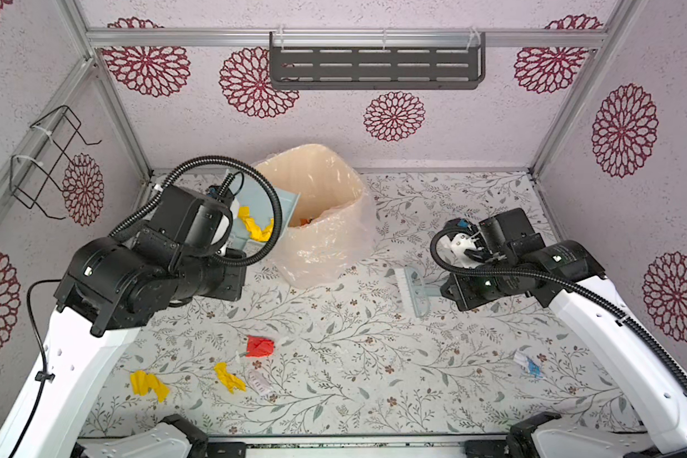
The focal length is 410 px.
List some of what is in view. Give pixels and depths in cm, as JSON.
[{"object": "red paper scrap small", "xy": [255, 346], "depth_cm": 88.9}, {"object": "blue white scrap", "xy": [524, 361], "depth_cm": 86.9}, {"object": "white pink scrap near yellow", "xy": [259, 381], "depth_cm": 84.8}]
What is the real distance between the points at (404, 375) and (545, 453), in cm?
29.1
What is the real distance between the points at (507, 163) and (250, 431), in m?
1.02
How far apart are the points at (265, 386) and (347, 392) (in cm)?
16.7
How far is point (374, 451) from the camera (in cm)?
78.2
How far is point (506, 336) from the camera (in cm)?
92.0
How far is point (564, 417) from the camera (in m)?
0.81
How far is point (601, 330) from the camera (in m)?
0.47
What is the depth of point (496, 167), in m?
1.28
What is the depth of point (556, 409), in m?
0.82
